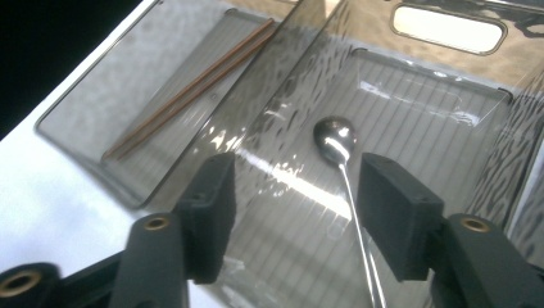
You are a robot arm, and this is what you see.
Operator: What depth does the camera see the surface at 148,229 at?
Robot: About 6.6 centimeters.
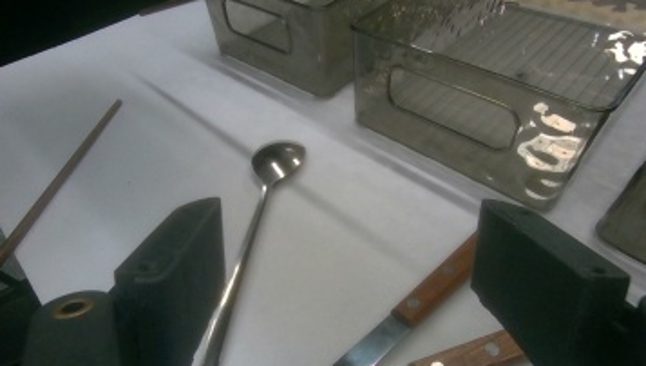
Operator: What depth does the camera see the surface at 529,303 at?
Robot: About 8.0 centimeters.
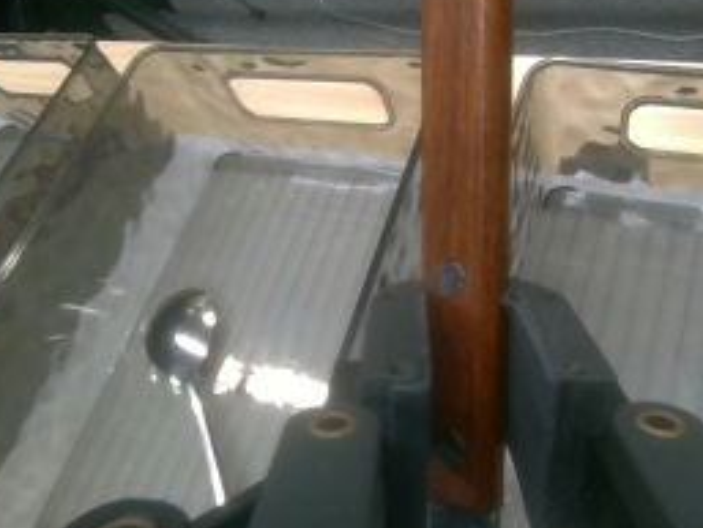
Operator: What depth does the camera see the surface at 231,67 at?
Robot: About 28.3 centimeters.
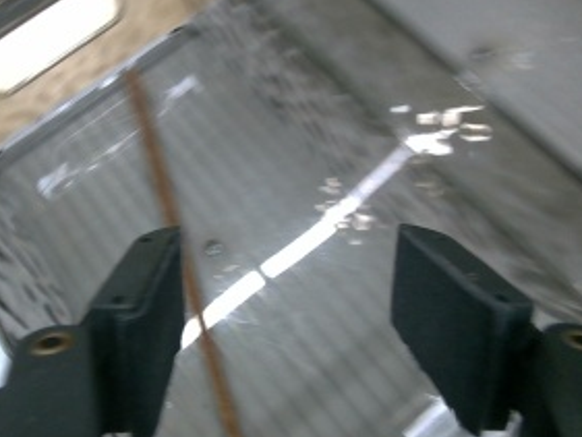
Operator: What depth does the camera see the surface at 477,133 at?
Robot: About 24.6 centimeters.
